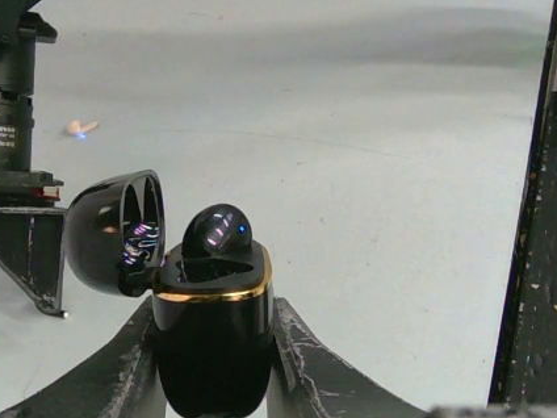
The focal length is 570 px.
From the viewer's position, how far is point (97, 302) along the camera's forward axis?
444mm

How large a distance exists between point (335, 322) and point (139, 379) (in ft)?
1.086

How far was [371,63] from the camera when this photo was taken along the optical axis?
1.969 feet

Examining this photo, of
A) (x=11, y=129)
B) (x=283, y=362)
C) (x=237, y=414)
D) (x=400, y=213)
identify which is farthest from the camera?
(x=400, y=213)

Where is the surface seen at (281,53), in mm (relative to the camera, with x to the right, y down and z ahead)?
(2, -169, 630)

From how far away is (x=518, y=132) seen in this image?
1.690 ft

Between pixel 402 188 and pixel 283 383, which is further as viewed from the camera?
pixel 402 188

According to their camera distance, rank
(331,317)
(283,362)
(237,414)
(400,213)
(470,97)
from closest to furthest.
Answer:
(237,414), (283,362), (331,317), (400,213), (470,97)

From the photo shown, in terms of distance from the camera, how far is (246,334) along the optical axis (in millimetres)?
101

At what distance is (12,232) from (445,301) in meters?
0.308

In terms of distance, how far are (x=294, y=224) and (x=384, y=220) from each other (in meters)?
0.072

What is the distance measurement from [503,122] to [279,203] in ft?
0.698

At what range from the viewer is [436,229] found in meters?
0.456

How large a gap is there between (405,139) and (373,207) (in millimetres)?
84

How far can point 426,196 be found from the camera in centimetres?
48.0

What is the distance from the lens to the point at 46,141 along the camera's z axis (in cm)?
58.1

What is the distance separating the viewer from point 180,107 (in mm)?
591

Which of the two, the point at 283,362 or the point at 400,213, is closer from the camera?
the point at 283,362

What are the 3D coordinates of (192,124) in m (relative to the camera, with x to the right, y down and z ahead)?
(-0.088, -0.085, 0.570)

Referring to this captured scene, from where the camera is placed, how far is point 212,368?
0.334ft

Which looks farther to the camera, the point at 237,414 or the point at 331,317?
the point at 331,317

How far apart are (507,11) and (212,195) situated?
378mm

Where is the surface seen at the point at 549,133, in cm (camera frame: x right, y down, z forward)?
(22.9, -6.3, 50.5)
